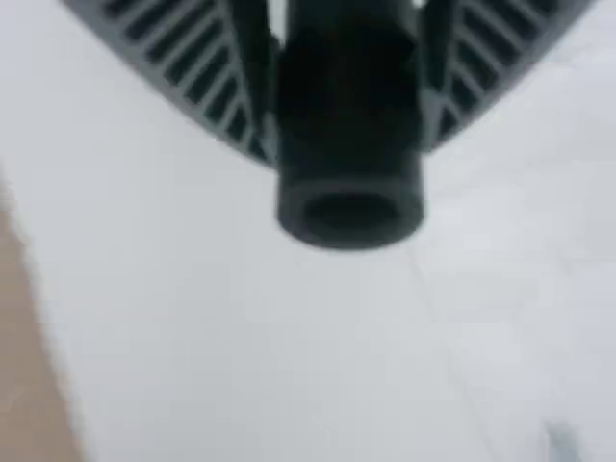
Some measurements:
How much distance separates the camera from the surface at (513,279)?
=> Depth: 24.7 centimeters.
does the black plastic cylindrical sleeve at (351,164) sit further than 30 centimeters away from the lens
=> No
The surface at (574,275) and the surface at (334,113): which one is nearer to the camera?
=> The surface at (334,113) is closer to the camera.
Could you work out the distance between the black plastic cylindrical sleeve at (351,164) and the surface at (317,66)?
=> About 2.8 centimeters, straight-line.
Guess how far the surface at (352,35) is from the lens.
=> 11.0 centimeters.
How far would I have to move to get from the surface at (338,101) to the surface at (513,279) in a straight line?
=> I'd say 18.9 centimeters.
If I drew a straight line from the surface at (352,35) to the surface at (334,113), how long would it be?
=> It comes to 2.1 centimeters.
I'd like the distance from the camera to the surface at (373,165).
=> Somewhere near 10.4 centimeters.
